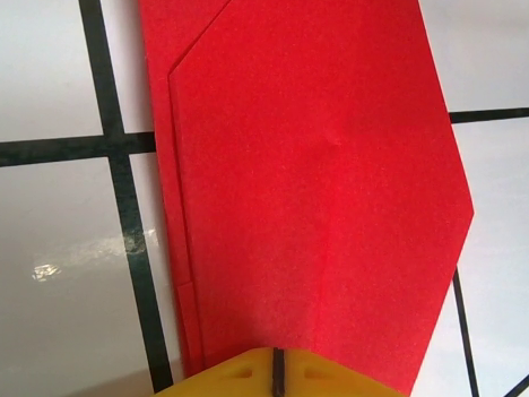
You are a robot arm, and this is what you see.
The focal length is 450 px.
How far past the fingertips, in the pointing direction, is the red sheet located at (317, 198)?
approx. 2.6 cm
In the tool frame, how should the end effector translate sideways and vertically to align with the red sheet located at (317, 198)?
right by 0.9 cm and up by 2.8 cm
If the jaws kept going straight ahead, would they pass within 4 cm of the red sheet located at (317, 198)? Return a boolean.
true
